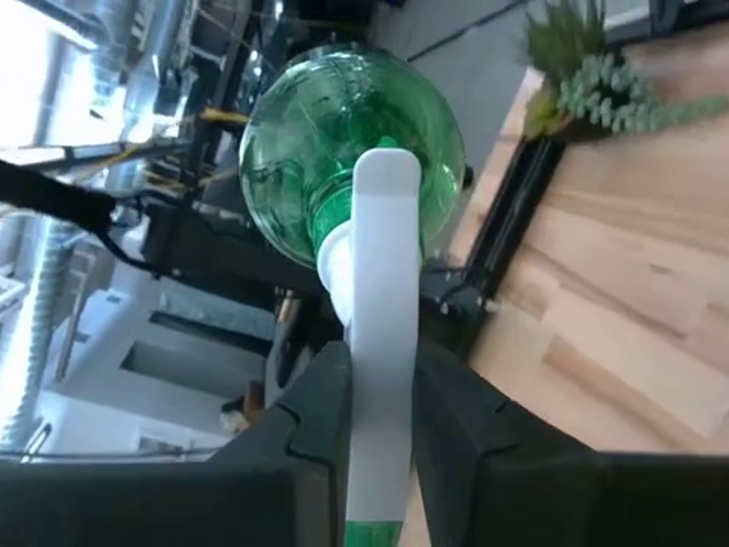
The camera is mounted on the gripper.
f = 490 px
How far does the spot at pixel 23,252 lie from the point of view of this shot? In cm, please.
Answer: 442.7 cm.
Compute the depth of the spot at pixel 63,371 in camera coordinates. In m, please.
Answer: 5.597 m.
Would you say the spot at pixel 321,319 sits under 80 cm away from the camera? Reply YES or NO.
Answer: NO.
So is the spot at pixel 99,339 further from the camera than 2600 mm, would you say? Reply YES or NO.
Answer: YES.
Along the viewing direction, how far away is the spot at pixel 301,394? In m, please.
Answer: 0.075 m.
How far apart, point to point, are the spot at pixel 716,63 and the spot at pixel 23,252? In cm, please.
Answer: 534.3 cm.
